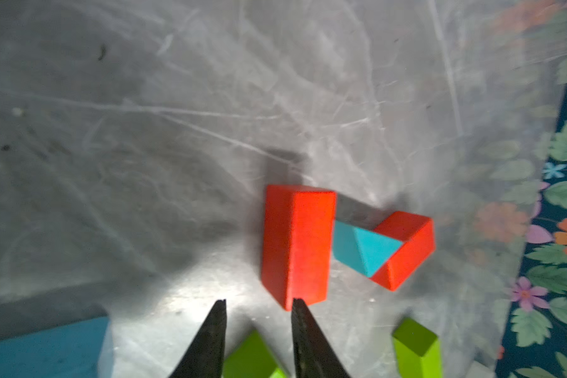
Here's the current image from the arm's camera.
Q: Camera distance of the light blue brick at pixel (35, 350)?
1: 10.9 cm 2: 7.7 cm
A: 2
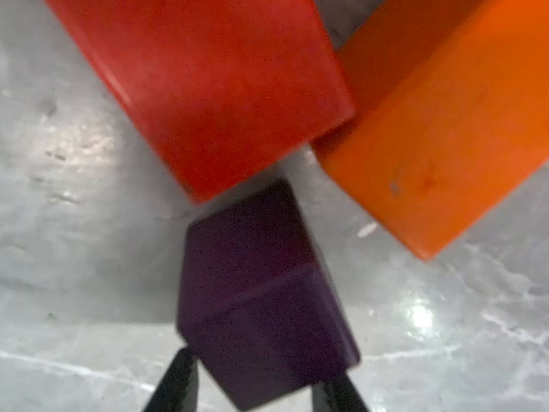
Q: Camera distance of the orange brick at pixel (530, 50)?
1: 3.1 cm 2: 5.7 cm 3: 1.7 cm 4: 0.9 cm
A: 2
